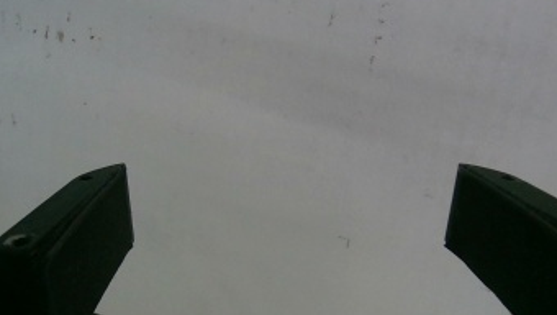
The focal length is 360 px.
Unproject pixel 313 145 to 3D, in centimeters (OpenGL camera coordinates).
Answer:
(2.0, 0.7, -21.2)

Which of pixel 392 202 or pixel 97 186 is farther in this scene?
pixel 392 202

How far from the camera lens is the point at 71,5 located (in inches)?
8.58

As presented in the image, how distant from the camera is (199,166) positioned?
222 millimetres

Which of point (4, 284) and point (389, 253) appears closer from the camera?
point (4, 284)

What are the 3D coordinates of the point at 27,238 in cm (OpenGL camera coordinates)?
(-4.4, -1.4, -6.0)

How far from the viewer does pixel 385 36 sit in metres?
0.20

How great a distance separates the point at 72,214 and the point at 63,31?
203 mm

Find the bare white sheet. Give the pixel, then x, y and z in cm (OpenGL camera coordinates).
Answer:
(277, 127), at (-0.1, 1.8, -21.3)

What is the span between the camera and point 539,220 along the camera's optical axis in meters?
0.07

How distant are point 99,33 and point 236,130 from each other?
0.354ft

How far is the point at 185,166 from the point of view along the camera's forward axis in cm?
22.3

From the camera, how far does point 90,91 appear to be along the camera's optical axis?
8.81 inches

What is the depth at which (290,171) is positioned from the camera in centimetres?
21.6

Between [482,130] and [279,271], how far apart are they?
142 millimetres

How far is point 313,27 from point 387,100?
5.9cm

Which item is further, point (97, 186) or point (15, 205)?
point (15, 205)

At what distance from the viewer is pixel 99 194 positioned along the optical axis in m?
0.08
